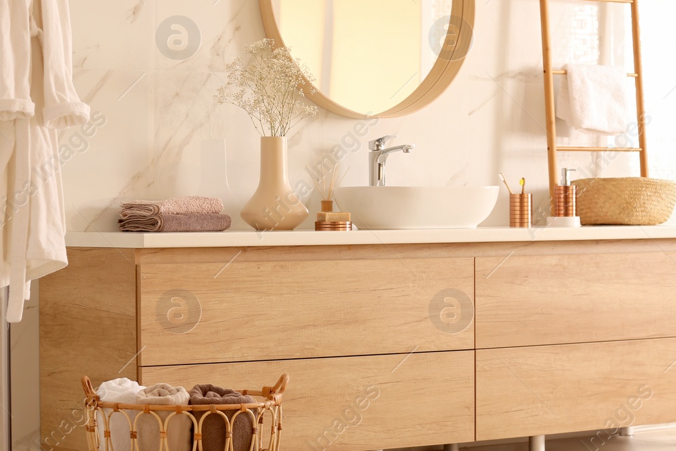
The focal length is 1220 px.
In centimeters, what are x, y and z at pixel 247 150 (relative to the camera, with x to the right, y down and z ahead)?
(-27, -23, 367)

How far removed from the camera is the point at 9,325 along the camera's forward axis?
2596 mm

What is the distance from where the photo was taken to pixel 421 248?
3.36 meters

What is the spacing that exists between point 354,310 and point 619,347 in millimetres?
917

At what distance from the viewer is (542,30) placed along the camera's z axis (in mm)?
4107

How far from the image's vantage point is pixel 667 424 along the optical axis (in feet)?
13.5

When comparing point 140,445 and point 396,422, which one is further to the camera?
point 396,422

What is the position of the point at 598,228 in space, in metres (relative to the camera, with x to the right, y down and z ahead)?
(0.77, 0.01, 3.61)

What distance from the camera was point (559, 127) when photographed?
4.22 m

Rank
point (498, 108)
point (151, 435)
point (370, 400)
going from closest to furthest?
1. point (151, 435)
2. point (370, 400)
3. point (498, 108)

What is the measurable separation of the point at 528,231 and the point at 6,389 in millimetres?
1585

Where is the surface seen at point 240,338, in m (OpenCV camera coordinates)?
(-0.25, 0.28, 3.08)

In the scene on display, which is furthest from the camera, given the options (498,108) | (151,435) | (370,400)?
(498,108)

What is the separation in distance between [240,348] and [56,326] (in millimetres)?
552

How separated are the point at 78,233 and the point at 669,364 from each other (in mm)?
1837

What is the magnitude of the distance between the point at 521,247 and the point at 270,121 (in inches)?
31.9

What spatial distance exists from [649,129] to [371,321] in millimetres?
1662

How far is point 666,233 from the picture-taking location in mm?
3768

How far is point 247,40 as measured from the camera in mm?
3684

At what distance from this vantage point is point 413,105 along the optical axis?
393 centimetres

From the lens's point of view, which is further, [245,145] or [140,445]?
[245,145]

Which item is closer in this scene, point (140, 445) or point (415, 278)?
point (140, 445)

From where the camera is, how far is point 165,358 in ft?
9.80
